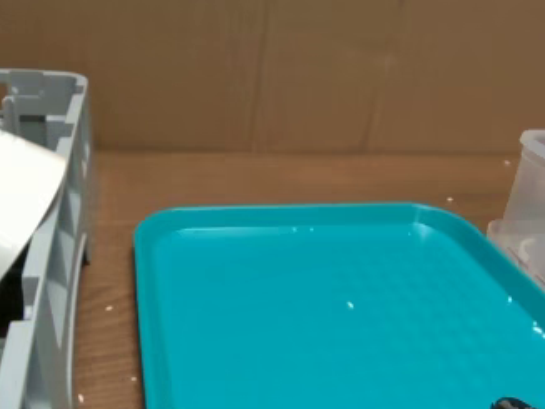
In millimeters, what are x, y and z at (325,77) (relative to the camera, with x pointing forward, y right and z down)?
(620, 58, -141)

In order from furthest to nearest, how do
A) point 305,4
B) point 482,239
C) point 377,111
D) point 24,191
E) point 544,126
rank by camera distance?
1. point 544,126
2. point 377,111
3. point 305,4
4. point 482,239
5. point 24,191

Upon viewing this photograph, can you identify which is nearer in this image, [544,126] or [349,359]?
[349,359]

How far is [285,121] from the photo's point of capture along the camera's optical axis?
635 millimetres

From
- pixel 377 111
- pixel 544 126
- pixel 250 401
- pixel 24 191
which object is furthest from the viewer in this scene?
pixel 544 126

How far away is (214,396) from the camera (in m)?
0.300

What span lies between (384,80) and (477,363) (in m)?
0.374

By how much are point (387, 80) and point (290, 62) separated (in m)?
0.119

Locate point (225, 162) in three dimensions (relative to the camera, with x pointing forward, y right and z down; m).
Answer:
(0.598, -0.052, -0.045)

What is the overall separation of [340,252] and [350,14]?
0.280m

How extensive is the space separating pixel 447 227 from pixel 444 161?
0.636 ft

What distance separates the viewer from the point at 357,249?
46.2 cm

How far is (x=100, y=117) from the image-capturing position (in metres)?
0.580

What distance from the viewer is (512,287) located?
1.423 feet

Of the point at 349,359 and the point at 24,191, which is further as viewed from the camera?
the point at 349,359

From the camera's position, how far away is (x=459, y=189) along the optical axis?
0.605 metres

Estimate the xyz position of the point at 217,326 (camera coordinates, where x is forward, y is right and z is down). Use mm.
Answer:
(352, -37, 80)

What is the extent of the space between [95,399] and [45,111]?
0.286 meters

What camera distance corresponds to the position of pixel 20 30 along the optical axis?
20.44 inches

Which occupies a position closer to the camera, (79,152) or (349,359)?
(349,359)

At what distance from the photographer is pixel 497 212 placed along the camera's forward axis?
0.564m

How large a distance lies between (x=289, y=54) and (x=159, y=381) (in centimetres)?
40.4

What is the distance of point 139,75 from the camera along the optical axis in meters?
0.568
